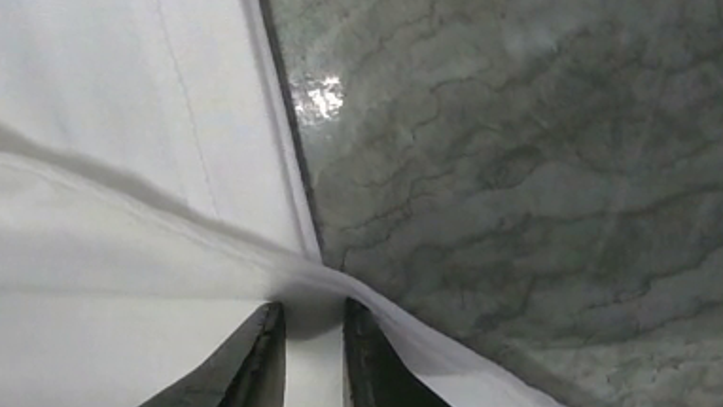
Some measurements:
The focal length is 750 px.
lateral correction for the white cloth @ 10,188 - Left
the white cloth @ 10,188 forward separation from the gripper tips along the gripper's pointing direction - 1.9 centimeters
